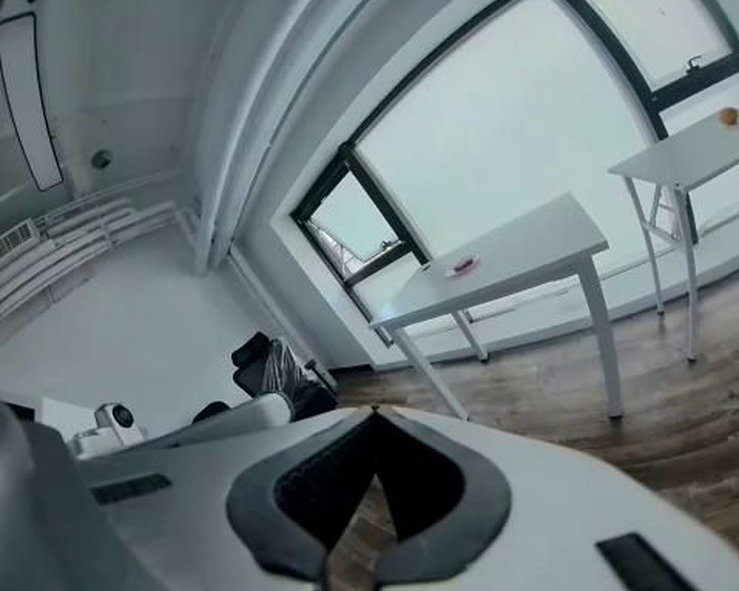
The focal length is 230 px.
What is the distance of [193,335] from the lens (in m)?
1.72

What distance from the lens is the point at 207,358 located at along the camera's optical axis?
1.76 meters

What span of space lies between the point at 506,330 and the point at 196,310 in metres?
2.37

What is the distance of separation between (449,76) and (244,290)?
7.223 feet

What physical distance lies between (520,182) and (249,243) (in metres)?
2.00

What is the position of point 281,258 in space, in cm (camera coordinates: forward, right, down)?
(176.2, -69.6, -29.1)

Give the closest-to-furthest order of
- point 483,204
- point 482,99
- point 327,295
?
point 482,99 → point 483,204 → point 327,295

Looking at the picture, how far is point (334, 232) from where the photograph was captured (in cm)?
168.3

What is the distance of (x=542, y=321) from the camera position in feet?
3.67

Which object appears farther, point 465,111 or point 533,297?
point 533,297

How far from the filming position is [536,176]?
0.91 m

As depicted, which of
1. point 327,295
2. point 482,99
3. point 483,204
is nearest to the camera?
point 482,99

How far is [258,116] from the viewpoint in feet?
3.03

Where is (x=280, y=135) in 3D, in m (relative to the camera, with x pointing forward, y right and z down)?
(1.079, -0.495, -0.881)

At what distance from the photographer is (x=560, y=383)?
0.86m

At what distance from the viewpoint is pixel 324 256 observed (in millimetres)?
1773

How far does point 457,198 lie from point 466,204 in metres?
0.06

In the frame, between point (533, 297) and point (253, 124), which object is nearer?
point (253, 124)

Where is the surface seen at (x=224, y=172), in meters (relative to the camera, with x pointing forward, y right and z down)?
(1.119, -0.839, -0.707)

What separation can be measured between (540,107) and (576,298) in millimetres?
991

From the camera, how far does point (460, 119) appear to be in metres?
0.91

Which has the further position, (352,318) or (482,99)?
(352,318)

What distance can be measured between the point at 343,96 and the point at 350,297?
1.40m
